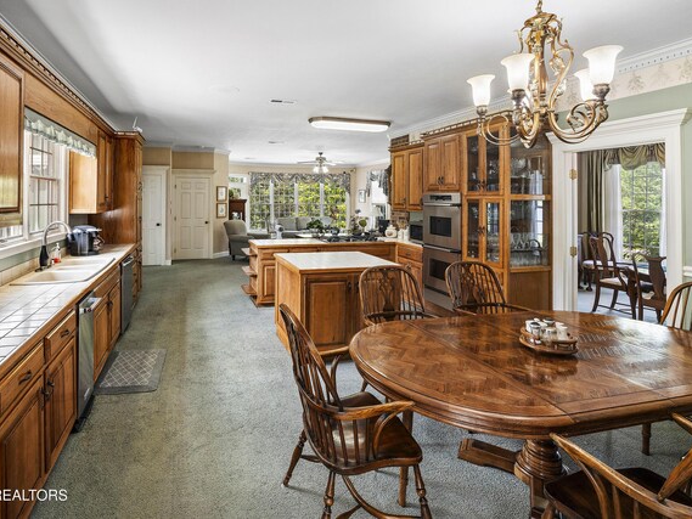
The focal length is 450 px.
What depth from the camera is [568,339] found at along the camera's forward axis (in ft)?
6.10

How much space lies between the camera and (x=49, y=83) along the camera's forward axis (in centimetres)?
330

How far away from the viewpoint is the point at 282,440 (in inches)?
101

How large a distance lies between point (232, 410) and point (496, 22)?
3.12m

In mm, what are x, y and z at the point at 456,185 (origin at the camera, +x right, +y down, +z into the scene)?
(1213, -813, 4932)

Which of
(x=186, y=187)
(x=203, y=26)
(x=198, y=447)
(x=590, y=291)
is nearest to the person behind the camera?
(x=198, y=447)

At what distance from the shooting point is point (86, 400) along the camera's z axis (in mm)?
2795

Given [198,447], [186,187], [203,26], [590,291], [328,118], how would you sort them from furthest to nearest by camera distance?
[186,187]
[590,291]
[328,118]
[203,26]
[198,447]

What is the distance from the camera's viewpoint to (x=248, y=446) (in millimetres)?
2495

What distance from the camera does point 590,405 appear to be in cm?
138

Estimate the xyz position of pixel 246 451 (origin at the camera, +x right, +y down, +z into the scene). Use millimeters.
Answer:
(-542, 1044, 2446)

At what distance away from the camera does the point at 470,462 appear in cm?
232

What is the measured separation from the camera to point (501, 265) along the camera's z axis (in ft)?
14.4

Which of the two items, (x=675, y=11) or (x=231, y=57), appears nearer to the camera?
(x=675, y=11)

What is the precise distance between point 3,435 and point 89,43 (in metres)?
3.10

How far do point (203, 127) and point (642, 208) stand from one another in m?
7.26

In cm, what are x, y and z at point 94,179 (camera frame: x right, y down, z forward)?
(-278, -89, 498)

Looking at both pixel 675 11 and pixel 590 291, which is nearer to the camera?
pixel 675 11

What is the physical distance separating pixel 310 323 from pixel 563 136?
2.35m

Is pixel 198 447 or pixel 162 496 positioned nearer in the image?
pixel 162 496

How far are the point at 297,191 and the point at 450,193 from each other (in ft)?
29.1

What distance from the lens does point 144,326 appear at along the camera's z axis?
4921mm

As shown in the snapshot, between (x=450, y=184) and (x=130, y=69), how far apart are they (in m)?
3.40
